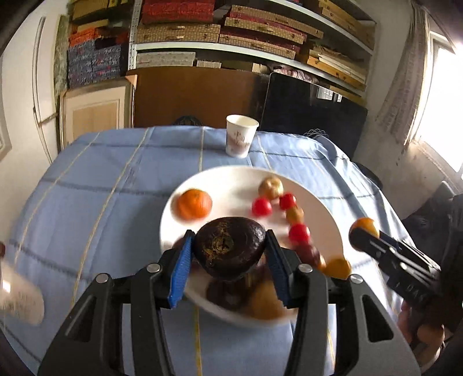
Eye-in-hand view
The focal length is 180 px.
- Hey, could you tell me where the tangerine sits relative to the gripper camera? Give me x, y, z in metres, with the axes defined as x right, y down, z forward.
= (-0.044, 0.017, 0.221)
- Suppose the camera sits at the origin with axes x right, y down, z forward. Where, in metres, is the white paper cup?
= (0.028, -0.116, 0.366)
